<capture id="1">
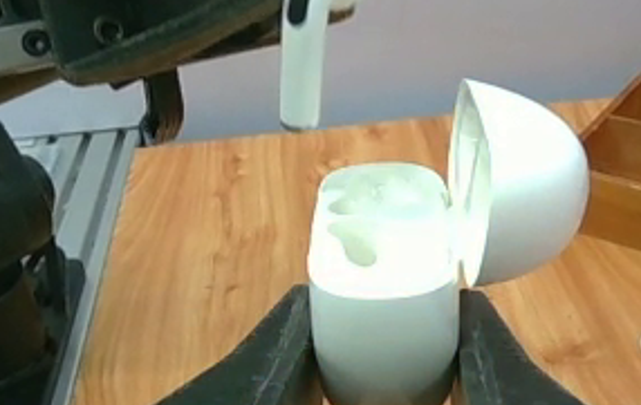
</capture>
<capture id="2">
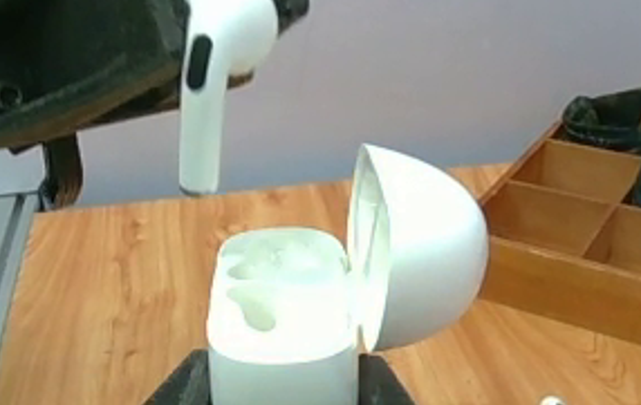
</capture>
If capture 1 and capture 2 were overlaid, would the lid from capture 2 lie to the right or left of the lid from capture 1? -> Left.
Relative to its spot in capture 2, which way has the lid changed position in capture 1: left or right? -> Right.
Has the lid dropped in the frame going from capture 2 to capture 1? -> No.
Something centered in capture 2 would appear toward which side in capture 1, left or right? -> Right.
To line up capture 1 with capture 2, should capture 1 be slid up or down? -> Down.
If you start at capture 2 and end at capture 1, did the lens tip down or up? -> Down.
